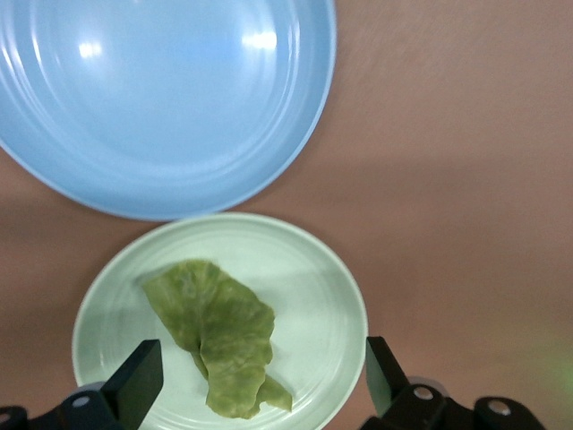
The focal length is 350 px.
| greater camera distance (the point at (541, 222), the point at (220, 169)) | point at (541, 222) |
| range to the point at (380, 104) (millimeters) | 237 |
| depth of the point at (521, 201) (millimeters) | 274 |
